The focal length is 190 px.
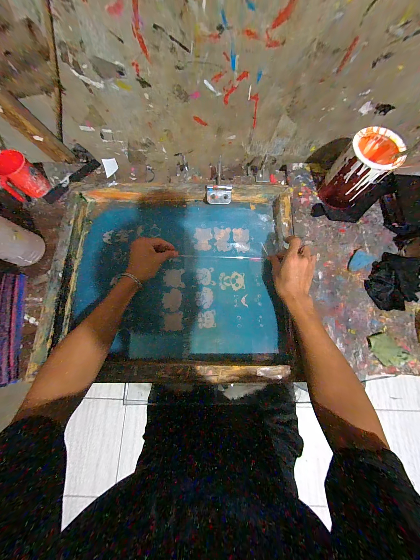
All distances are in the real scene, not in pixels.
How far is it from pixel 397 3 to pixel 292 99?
0.528 ft

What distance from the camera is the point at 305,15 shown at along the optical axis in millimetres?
297

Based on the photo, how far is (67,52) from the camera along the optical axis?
343mm

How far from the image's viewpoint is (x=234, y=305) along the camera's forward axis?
43.8cm

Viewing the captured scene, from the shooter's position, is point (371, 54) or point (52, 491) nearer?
point (52, 491)

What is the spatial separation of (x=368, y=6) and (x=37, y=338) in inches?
30.86

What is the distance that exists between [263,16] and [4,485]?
2.276ft

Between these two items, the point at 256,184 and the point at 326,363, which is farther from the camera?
the point at 256,184

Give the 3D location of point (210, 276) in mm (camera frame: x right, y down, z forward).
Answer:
(0, -8, 455)

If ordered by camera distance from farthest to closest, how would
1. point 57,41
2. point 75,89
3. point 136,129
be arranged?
point 136,129, point 75,89, point 57,41

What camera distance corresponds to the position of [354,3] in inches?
11.23

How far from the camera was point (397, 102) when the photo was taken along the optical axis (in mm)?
396

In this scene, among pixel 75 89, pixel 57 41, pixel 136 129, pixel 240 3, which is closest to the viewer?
pixel 240 3

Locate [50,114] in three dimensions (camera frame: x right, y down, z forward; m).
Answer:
(-0.371, -0.386, 0.445)

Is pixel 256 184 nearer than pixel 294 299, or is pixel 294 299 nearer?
pixel 294 299

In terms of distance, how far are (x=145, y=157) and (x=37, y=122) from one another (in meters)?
0.24

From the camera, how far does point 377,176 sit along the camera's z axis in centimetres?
39.5

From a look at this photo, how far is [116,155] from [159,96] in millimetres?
220

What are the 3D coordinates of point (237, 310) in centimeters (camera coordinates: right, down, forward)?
(6.2, 7.0, 43.6)

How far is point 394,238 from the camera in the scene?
480mm

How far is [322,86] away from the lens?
380 mm

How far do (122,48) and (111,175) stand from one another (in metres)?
0.25

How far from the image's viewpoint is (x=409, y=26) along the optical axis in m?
0.30
